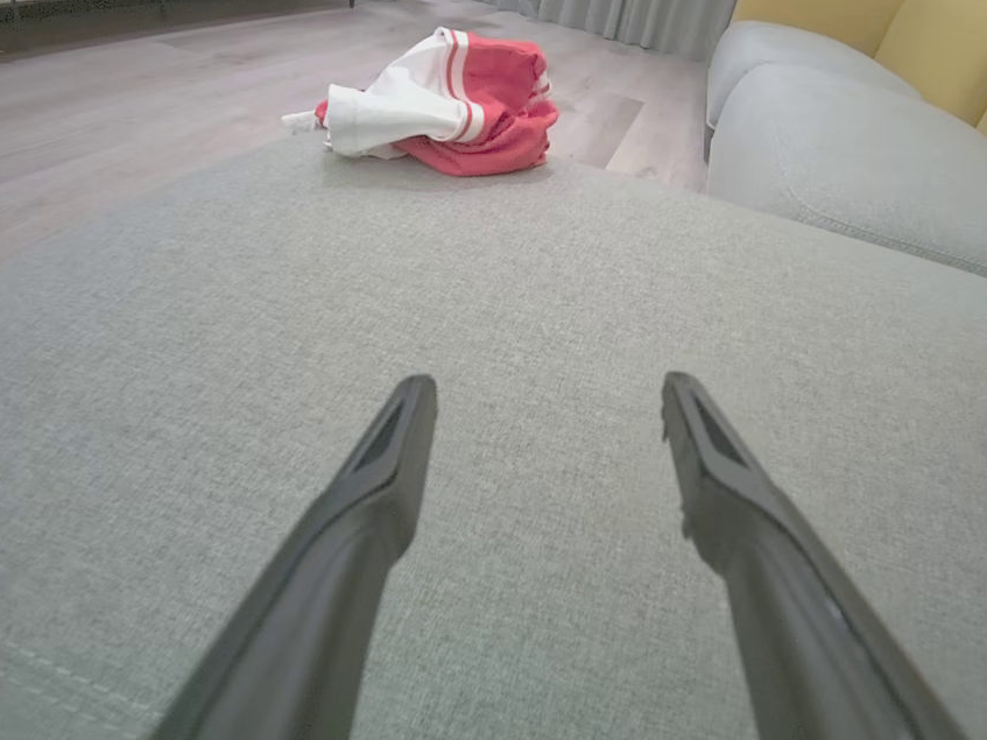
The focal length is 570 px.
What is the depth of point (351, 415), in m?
0.217
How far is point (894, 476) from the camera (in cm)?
23.4
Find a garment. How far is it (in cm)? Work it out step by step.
Location: (456, 108)
Edges: (413, 156), (435, 32)
Size in pixels = sqrt((435 - 413)^2 + (156 - 32)^2) = 126 px
True size: about 8.9 cm
Depth = focal length * true size / size in pixels = 570 * 8.9 / 126 = 40.3 cm
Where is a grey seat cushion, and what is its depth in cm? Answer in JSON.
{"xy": [850, 159], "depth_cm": 73.6}
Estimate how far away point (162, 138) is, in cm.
120.2
